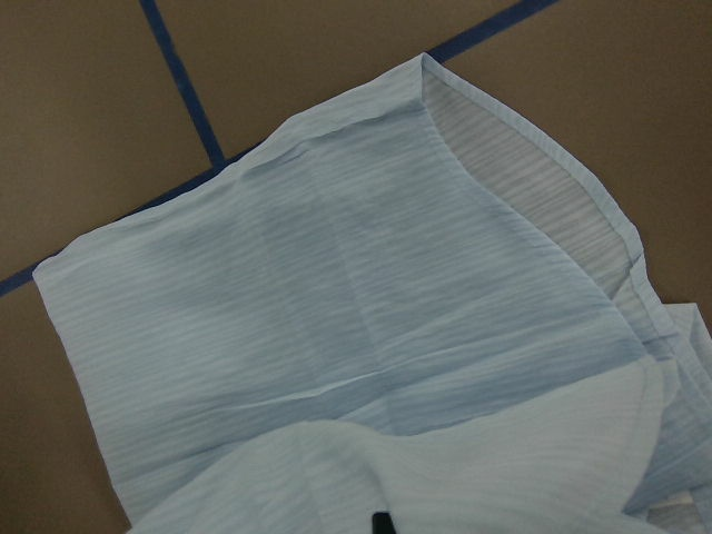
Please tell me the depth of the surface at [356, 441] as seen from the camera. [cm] 25.6 centimeters
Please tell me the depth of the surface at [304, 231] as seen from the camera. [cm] 31.1 centimeters
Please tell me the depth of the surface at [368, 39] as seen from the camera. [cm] 30.0 centimeters
